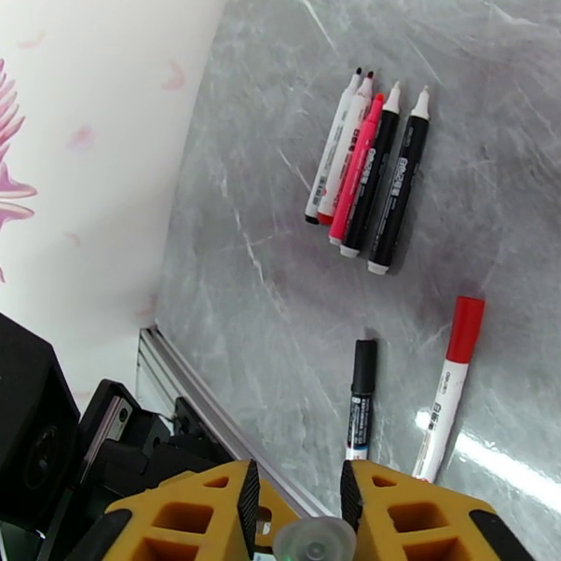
(1) On which side should I place a label so it sits over the red cap at pixel [469, 309], right or left?
Solution: Right
(2) If this image were mirrored left-to-right, would the pale translucent cap at pixel [311, 538] then be to the right or left of the red cap at pixel [469, 309]?
Solution: Right
(3) If a point cloud filter discards everything nearer than a cutoff distance, which of the pale translucent cap at pixel [311, 538] or the red cap at pixel [469, 309] could survive while the other is cut?
Solution: The red cap
(4) Adding atmospheric haze in post, where far objects fade toward gray, which of the red cap at pixel [469, 309] or the pale translucent cap at pixel [311, 538] would fade more toward gray?
Solution: The red cap
